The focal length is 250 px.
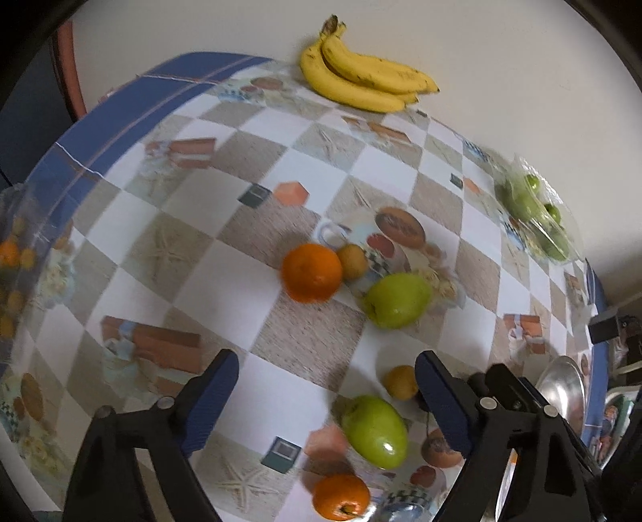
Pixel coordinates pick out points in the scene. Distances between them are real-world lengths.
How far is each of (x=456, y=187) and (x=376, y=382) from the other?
249mm

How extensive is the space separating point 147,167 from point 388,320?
271mm

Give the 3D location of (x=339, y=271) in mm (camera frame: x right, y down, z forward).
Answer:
(9, -7, 160)

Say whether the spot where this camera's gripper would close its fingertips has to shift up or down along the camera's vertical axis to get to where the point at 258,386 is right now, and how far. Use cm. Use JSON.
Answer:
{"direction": "down", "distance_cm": 3.4}

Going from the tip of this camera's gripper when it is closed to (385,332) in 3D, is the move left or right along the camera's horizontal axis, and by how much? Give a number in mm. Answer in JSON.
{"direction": "right", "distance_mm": 46}

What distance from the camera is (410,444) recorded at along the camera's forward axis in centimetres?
15.3

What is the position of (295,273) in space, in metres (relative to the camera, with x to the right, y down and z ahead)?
(-0.018, -0.006, 0.152)

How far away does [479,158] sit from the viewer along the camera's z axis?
321mm

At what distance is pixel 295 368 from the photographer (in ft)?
0.520

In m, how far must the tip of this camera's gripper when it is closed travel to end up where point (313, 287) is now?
0.039

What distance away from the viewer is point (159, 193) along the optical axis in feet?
0.590

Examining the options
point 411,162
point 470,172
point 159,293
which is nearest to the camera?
point 159,293

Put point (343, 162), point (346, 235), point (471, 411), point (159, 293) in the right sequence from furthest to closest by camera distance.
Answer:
point (343, 162) > point (346, 235) > point (159, 293) > point (471, 411)

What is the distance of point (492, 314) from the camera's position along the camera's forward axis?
20.9 centimetres

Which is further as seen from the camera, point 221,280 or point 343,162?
point 343,162

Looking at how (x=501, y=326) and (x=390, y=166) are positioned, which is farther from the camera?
(x=390, y=166)

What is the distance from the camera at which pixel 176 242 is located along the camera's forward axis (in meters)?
0.169

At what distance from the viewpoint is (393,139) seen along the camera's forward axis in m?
0.269

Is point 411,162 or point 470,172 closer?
point 411,162

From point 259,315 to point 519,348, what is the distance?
26.9 cm

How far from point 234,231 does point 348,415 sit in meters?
0.156

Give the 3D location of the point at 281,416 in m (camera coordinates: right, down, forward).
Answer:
(-0.029, 0.088, 0.145)

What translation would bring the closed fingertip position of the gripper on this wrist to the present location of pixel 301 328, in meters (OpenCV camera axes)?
(-0.016, -0.003, 0.039)

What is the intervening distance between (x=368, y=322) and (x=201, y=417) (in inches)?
5.44

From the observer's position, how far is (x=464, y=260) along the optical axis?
8.75 inches

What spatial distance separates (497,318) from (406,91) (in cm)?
31.9

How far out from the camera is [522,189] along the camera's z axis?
24.9cm
